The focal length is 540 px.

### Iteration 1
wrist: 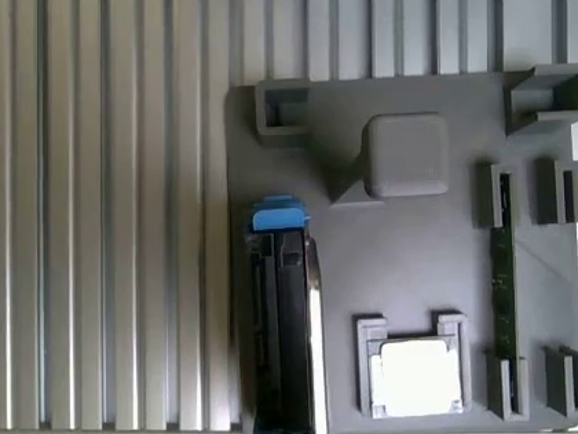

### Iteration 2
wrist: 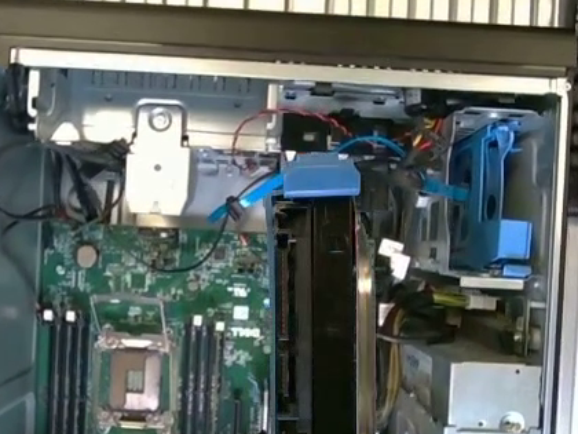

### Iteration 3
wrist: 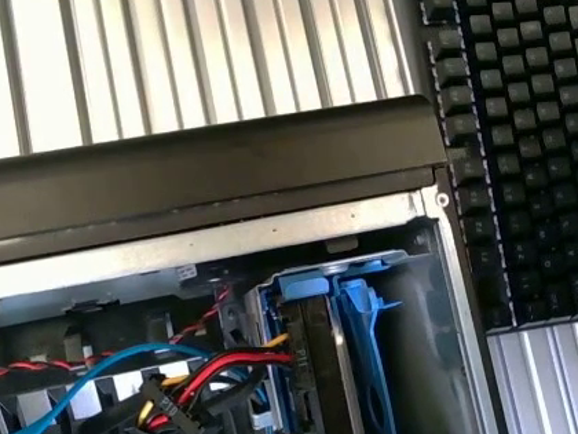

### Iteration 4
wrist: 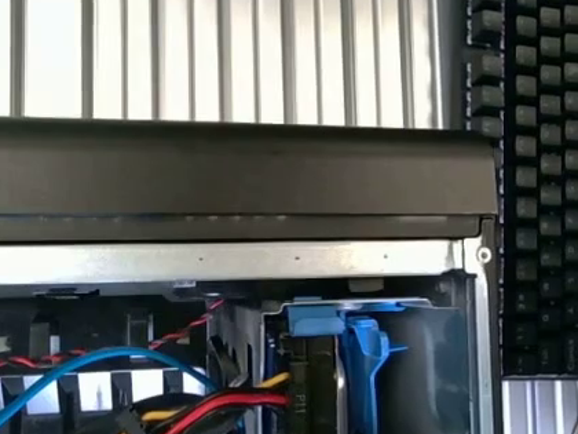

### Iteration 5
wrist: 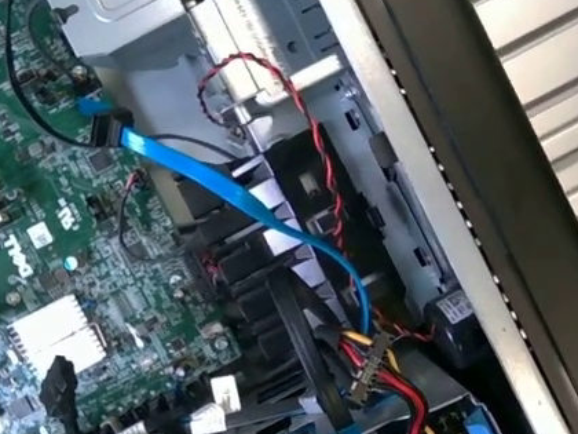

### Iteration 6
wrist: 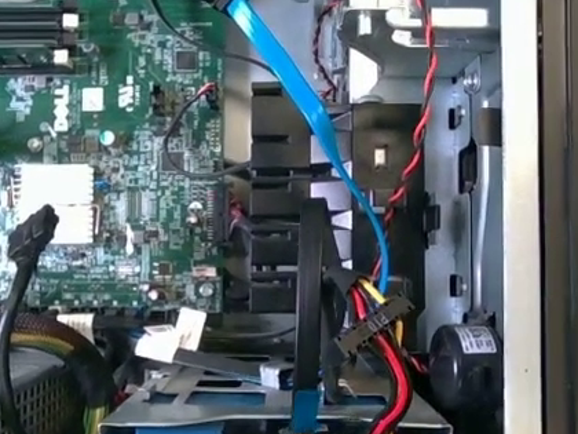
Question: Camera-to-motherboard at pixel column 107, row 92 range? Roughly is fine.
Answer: about 31 cm

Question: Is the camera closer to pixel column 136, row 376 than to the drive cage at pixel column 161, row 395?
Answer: no

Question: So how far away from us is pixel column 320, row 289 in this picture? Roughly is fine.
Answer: about 16 cm

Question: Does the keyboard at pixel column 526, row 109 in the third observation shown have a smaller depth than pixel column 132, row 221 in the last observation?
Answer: no

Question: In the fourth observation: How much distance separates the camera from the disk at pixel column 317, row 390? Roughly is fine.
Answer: about 18 cm

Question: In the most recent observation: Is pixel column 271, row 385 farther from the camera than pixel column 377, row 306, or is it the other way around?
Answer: pixel column 271, row 385

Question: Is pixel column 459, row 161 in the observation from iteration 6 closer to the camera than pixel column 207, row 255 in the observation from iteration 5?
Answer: yes

